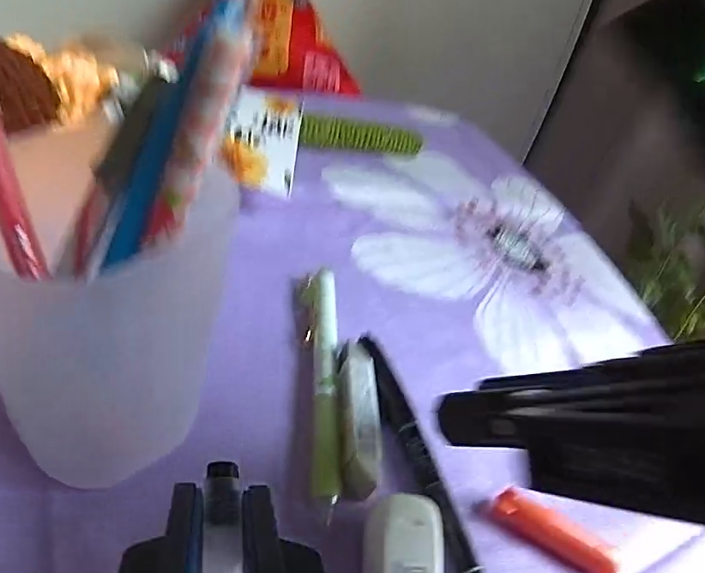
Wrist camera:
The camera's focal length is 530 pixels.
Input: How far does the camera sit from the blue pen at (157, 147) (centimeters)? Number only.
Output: 13.1
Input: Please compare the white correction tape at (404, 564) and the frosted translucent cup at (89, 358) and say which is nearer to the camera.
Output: frosted translucent cup
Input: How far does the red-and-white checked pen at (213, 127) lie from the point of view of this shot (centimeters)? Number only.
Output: 12.7
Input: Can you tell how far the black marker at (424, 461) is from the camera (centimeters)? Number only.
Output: 19.3
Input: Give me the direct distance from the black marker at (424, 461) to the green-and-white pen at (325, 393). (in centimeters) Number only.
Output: 4.7
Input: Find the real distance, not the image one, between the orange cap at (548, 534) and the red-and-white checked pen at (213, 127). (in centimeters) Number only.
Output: 18.6
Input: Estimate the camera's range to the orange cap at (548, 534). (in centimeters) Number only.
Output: 18.3
